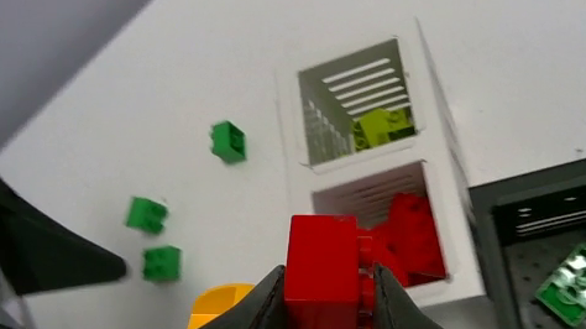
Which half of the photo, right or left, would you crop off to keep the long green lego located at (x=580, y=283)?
left

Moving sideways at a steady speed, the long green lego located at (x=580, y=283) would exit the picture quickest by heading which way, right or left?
right

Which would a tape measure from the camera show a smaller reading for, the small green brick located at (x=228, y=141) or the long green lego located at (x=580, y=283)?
the long green lego

